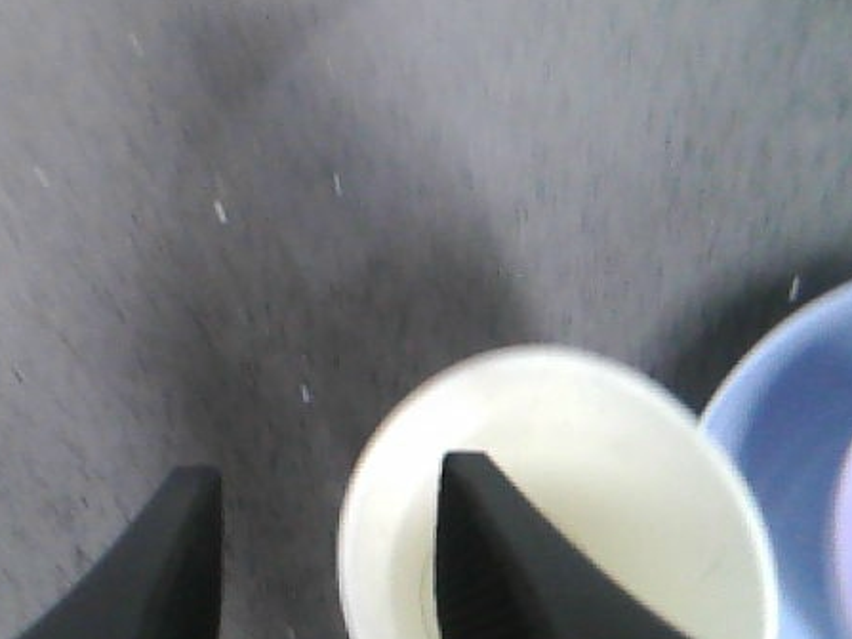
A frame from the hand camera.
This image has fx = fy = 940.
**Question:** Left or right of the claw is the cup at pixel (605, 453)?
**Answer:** right

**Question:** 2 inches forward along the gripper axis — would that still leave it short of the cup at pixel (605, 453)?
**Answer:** Yes

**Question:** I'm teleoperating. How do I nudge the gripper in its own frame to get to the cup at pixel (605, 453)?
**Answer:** 2.6 inches right; 1.8 inches down; 3.5 inches forward

